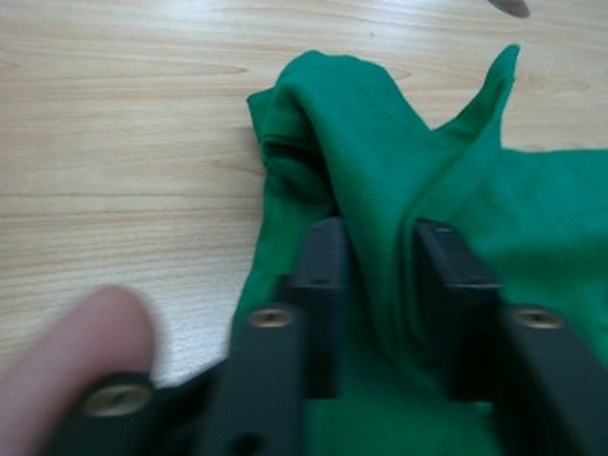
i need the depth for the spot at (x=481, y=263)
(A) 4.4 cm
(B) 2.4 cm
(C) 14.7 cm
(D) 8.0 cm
(D)
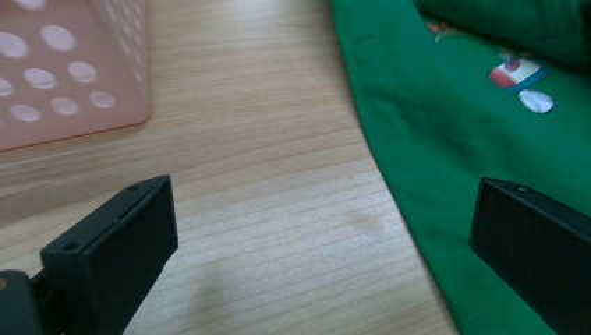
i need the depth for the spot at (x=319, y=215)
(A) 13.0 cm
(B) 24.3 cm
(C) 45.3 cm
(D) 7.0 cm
(A)
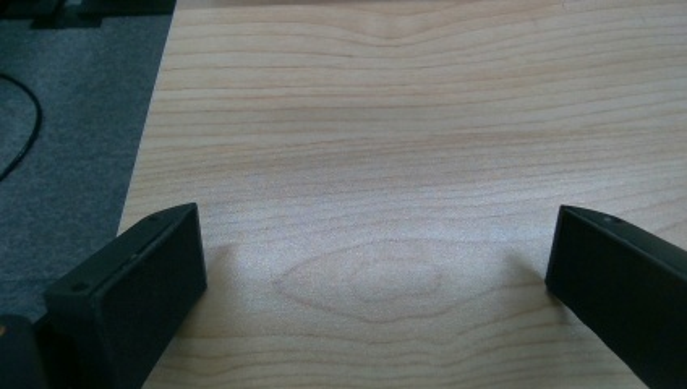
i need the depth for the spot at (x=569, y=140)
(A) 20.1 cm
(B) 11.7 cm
(B)
